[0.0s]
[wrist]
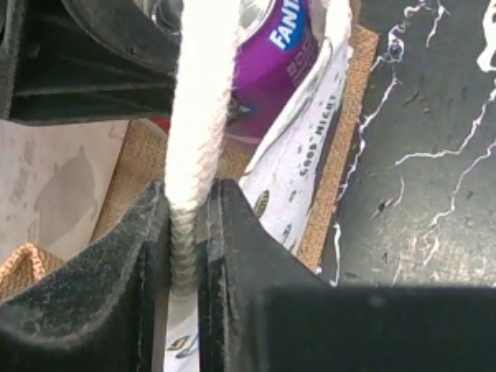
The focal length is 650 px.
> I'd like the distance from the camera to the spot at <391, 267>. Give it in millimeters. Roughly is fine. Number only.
334
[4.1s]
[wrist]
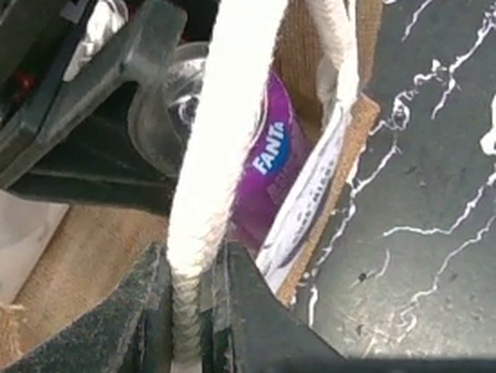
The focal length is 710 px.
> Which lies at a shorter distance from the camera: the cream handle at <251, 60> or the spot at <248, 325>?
spot at <248, 325>
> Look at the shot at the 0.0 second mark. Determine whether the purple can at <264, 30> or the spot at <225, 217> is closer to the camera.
spot at <225, 217>
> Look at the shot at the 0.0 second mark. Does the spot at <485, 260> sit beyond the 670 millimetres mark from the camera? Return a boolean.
False
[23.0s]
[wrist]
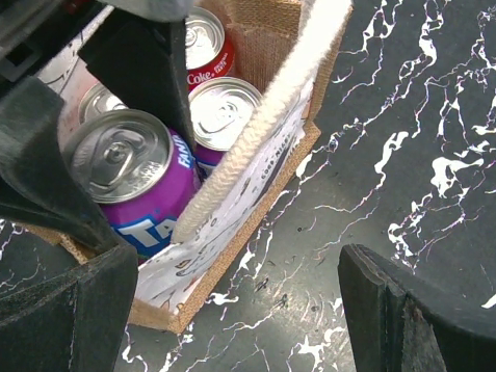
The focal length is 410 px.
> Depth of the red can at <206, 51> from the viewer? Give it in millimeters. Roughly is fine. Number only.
282
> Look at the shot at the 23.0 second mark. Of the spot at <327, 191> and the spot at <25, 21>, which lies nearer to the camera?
spot at <25, 21>
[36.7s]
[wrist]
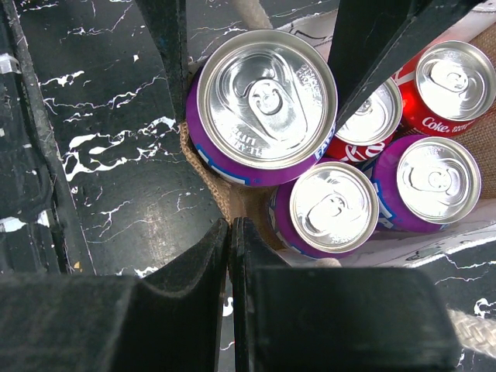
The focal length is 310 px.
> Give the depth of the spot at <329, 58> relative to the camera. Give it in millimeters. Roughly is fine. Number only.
148
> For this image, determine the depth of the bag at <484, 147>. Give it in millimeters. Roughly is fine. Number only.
211
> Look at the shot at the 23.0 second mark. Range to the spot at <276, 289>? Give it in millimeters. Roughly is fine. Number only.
336
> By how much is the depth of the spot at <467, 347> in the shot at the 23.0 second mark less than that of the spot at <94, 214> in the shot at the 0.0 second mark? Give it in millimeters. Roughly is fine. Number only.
298
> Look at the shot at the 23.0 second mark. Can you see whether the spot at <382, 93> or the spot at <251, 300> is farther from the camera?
spot at <382, 93>
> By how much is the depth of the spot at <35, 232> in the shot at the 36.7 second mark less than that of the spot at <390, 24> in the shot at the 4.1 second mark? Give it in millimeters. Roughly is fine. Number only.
113
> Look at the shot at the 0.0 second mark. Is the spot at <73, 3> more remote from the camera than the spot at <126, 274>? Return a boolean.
True
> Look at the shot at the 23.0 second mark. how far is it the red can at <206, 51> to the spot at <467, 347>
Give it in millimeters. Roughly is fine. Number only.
256
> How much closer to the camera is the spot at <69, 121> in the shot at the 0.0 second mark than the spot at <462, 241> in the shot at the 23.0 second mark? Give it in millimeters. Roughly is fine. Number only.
137
